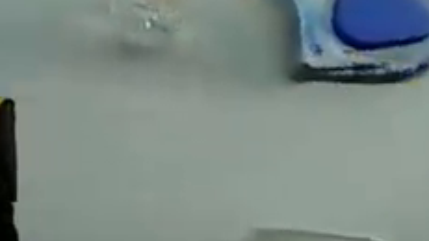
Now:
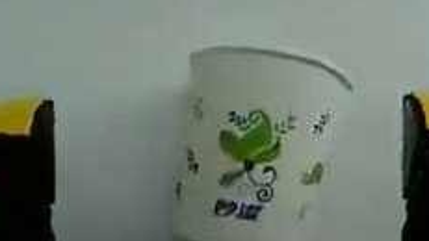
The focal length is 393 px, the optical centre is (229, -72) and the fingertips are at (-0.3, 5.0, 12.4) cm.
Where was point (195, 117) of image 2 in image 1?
out of view
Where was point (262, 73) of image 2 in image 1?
out of view
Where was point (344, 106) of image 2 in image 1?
out of view
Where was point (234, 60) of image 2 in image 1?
out of view
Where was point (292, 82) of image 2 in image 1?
out of view
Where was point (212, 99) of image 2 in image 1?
out of view
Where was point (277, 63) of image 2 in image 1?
out of view
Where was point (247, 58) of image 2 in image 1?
[307, 240]
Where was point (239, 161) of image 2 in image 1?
out of view
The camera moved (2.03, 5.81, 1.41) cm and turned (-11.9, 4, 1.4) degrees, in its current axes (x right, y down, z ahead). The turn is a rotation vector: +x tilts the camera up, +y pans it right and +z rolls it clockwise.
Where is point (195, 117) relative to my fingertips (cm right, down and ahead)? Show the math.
Same point in image 1: out of view, so can't triangulate
Depth ≈ 13.8 cm
Right of the camera ≈ -1.3 cm
Down from the camera ≈ 7.3 cm
Offset = (right, down, depth) - fingertips = (-1.3, 7.3, 13.8) - (-0.3, 5.0, 12.4) = (-1.0, 2.3, 1.4) cm
Between the fingers? no
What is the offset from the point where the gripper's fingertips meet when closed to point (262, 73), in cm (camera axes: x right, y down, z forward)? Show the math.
Same point in image 1: out of view, so can't triangulate
Depth ≈ 13.9 cm
Right of the camera ≈ 1.2 cm
Down from the camera ≈ 5.4 cm
Offset = (right, down, depth) - fingertips = (1.2, 5.4, 13.9) - (-0.3, 5.0, 12.4) = (1.5, 0.4, 1.5) cm
Between the fingers? maybe
